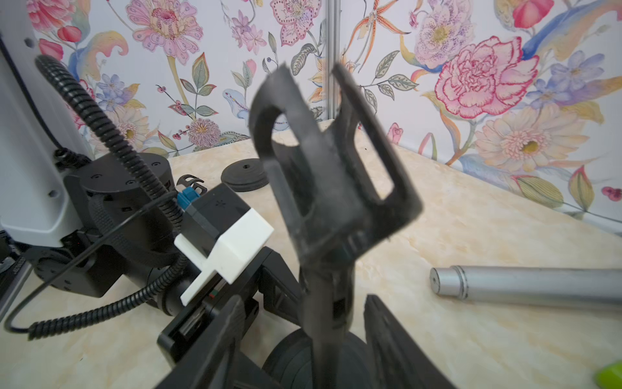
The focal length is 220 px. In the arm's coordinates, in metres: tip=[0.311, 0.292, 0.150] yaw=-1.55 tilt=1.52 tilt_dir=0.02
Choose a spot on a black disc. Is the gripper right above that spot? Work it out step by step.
Black disc: at (288, 362)
Spot straight below the gripper: (305, 310)
Offset right in the picture ≈ -0.017 m
Offset up in the picture ≈ 0.029 m (measured parallel to the ground, though from here the point appears below the landing spot)
Picture right, in the arm's axes = (cos(yaw), sin(yaw)) = (cos(-1.55), sin(-1.55)) = (0.021, -1.000)
Picture up, in the arm's axes = (-sin(yaw), cos(yaw)) = (1.000, 0.021)
Move = offset right · picture right + offset up · picture up = -0.017 · (0.021, -1.000) + 0.029 · (1.000, 0.021) = (0.029, 0.018) m
Target = tip + move = (0.311, 0.292) + (0.029, 0.018) = (0.340, 0.310) m
Distance to move = √(0.029² + 0.018²) = 0.034 m
Lined up (within 0.02 m)? 0.034 ≥ 0.02, so no
